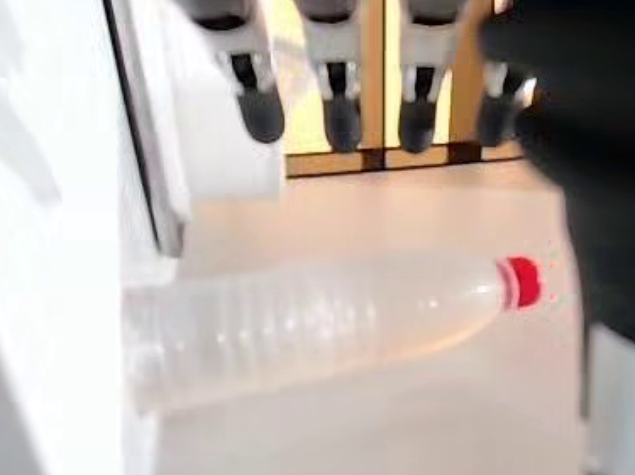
* **point x=232, y=19 distance to camera (cm):** 13.6
* **point x=29, y=71 depth beyond point x=607, y=308 (cm):** 11.6
* **point x=205, y=22 depth (cm):** 13.6
* **point x=608, y=230 camera range (cm):** 6.2
* **point x=66, y=131 vs point x=537, y=154 farther:** point x=66, y=131
* **est. distance point x=66, y=131 to point x=608, y=230 (cm):** 20.9
* **point x=232, y=19 distance from point x=29, y=71 (cm):** 8.1
